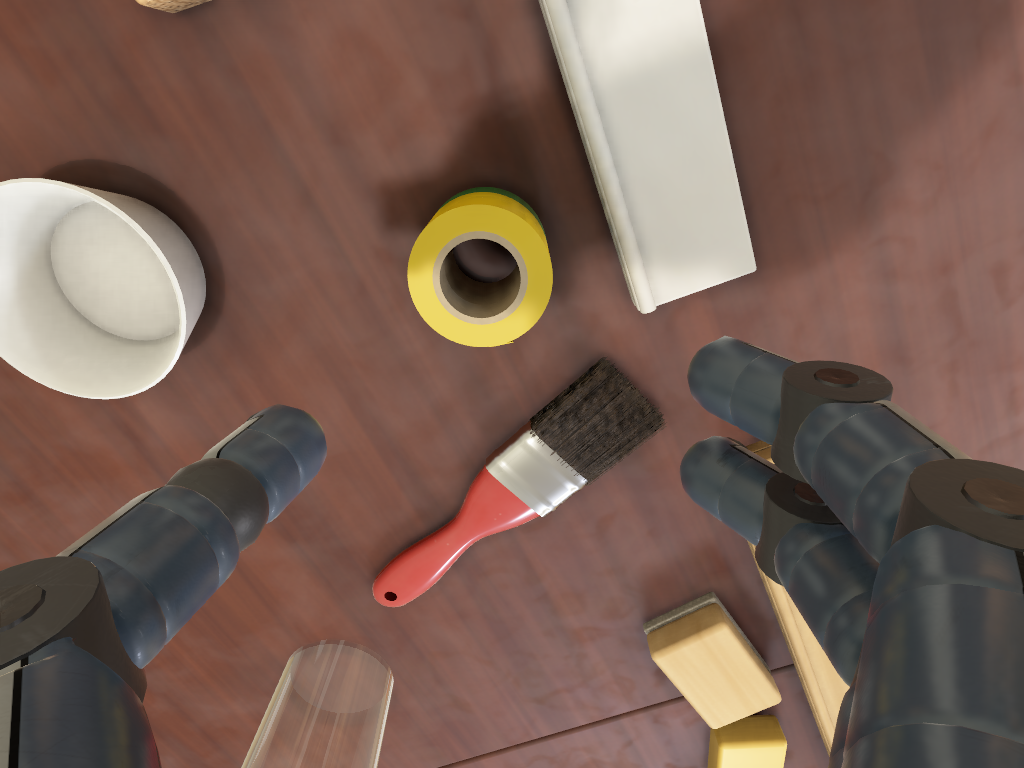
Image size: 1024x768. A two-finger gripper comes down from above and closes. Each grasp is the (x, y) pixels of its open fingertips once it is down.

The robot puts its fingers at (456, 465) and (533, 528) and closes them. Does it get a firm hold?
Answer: Yes

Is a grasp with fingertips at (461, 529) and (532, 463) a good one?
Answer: No

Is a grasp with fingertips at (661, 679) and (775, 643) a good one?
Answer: Yes

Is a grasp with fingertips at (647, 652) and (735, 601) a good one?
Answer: Yes

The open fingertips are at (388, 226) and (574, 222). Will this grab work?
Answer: Yes

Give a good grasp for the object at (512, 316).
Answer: [[395, 241], [569, 282]]

